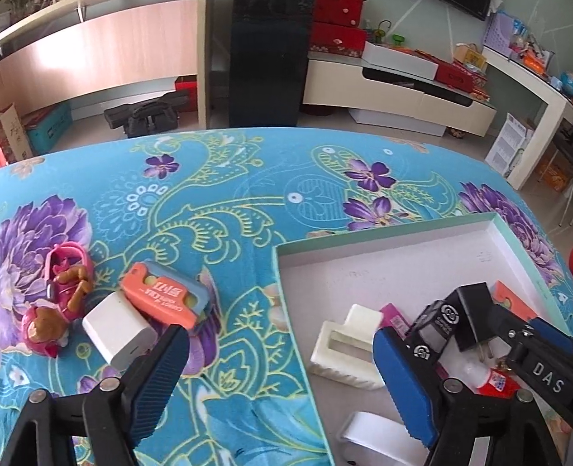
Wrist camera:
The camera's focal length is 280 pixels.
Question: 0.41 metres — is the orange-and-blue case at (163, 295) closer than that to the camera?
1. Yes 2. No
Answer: 1

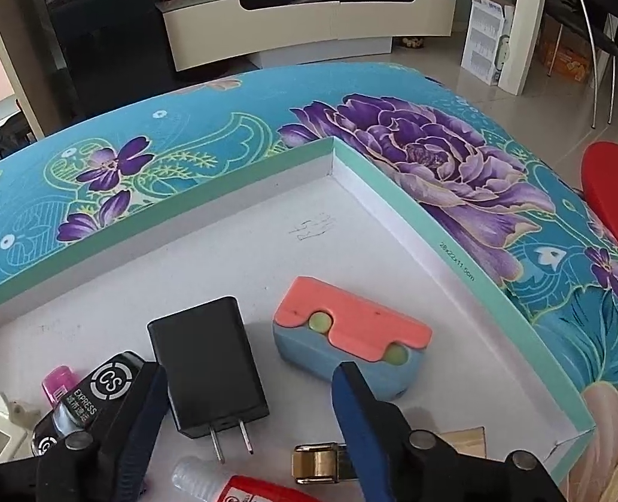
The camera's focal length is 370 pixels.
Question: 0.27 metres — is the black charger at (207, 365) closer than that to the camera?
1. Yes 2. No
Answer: 1

